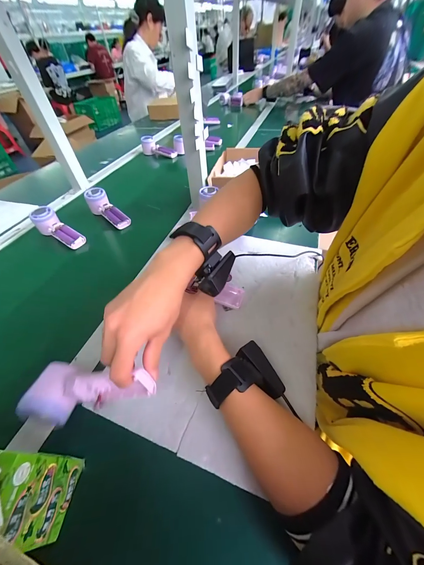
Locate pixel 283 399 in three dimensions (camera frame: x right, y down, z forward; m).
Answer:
(0.084, 0.138, 0.265)

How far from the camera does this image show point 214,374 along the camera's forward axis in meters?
0.248

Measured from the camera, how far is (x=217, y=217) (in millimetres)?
309

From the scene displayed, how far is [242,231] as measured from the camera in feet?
1.125

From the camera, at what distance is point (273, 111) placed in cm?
141.9

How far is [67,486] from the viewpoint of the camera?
9.00 inches

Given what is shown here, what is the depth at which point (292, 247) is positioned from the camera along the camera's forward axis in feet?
1.555

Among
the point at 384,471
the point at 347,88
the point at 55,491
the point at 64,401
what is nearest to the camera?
the point at 384,471

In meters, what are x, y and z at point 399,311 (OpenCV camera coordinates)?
(0.161, 0.025, 0.195)

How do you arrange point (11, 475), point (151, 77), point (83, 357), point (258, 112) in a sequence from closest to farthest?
point (11, 475) → point (83, 357) → point (151, 77) → point (258, 112)

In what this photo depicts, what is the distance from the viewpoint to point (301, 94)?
141.0cm

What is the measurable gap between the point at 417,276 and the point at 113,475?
39.7cm

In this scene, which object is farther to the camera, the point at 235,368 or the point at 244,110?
the point at 244,110

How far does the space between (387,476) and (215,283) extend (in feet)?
0.709

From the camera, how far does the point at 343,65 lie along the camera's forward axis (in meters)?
1.100

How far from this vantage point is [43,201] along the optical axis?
910 mm

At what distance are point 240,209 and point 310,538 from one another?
1.098ft

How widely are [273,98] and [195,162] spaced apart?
1222 millimetres

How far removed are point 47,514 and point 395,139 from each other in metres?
0.485

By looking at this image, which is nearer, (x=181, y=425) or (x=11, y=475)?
(x=11, y=475)

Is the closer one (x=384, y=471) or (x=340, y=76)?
(x=384, y=471)

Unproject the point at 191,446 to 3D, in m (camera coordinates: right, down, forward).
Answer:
(-0.025, 0.188, 0.255)

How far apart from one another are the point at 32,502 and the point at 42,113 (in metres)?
0.807
